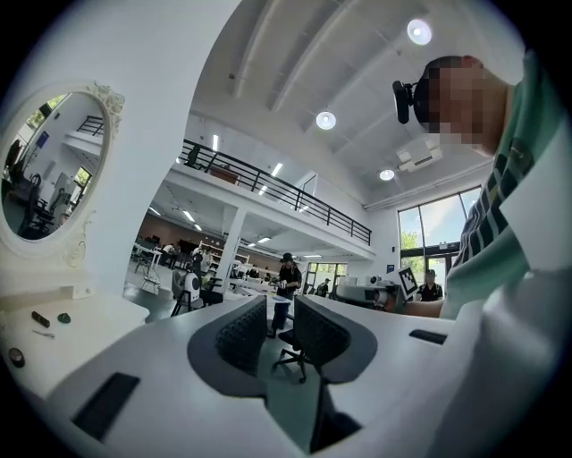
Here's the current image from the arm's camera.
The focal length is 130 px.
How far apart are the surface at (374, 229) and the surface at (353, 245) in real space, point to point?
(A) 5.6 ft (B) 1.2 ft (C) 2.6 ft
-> (A)
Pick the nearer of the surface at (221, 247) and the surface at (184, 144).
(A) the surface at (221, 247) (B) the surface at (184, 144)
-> (B)
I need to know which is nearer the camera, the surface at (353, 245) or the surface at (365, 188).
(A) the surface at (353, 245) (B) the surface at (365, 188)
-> (A)
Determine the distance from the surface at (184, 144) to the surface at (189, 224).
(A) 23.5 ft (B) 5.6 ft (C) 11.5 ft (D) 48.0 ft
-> (C)
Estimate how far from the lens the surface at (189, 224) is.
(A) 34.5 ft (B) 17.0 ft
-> (B)
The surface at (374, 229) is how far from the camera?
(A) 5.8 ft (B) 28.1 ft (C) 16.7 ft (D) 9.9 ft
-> (C)
